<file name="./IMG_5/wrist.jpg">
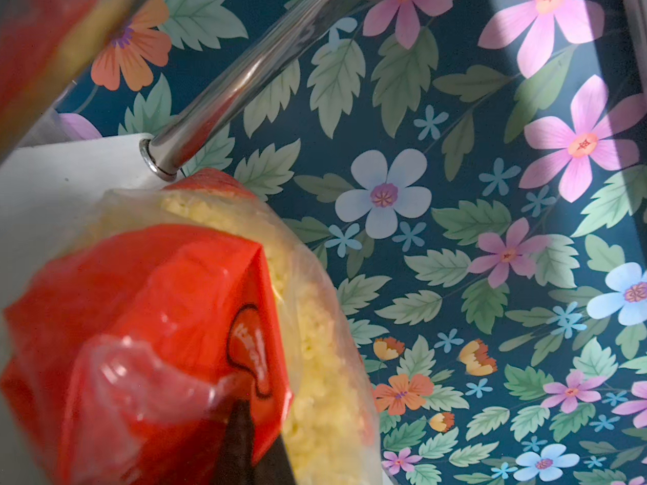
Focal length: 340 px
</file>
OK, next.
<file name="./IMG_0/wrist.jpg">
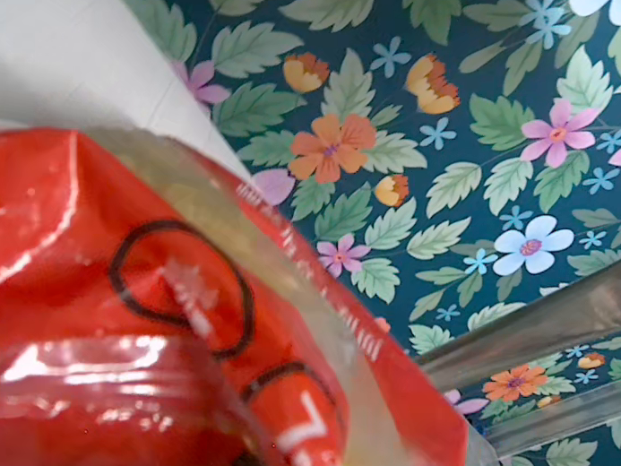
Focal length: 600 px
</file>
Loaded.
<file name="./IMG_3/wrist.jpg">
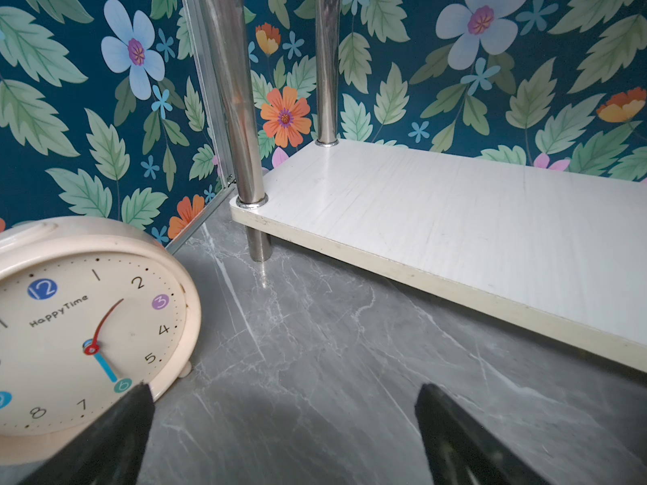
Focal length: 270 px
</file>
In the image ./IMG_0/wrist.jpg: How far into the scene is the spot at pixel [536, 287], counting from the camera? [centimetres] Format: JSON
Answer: {"answer_cm": 72.6}
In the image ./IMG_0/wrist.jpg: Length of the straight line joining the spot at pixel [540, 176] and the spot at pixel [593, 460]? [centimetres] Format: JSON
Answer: {"answer_cm": 47.8}
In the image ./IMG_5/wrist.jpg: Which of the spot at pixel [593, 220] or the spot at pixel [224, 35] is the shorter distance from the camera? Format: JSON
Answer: {"answer": "spot at pixel [224, 35]"}
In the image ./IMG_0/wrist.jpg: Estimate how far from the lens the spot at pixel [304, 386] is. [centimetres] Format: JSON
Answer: {"answer_cm": 8.7}
